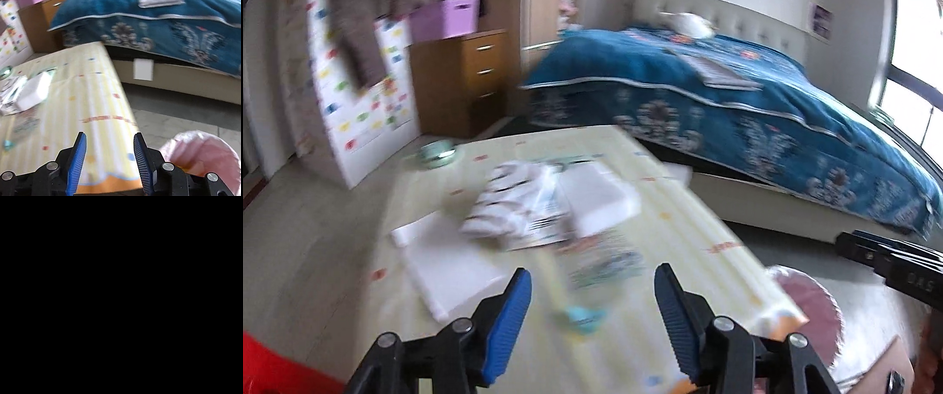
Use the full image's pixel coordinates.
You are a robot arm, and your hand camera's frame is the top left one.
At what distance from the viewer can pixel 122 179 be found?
0.203 m

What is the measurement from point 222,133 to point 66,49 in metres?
0.827

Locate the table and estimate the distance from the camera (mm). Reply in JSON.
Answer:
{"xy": [97, 104], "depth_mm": 307}

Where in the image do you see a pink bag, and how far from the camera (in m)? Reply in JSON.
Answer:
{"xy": [204, 154], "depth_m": 0.414}

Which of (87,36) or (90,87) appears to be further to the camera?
(87,36)

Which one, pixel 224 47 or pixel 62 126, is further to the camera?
pixel 224 47

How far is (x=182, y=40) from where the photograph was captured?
49.2cm

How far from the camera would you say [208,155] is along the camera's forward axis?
15.92 inches

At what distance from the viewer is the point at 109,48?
65.8 cm

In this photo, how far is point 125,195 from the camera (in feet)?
1.711

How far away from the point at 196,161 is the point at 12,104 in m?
0.571

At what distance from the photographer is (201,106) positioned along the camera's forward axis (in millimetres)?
791

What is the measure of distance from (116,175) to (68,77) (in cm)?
28.3

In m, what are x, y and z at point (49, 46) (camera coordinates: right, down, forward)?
(-0.751, -0.557, 1.441)

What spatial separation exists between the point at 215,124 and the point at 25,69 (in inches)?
35.92

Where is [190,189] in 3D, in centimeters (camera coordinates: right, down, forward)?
(3.8, 4.8, 6.4)

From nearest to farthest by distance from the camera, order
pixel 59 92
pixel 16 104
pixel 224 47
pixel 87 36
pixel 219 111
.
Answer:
pixel 16 104
pixel 59 92
pixel 224 47
pixel 87 36
pixel 219 111

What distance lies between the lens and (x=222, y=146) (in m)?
0.356

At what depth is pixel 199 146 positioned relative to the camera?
1.331ft
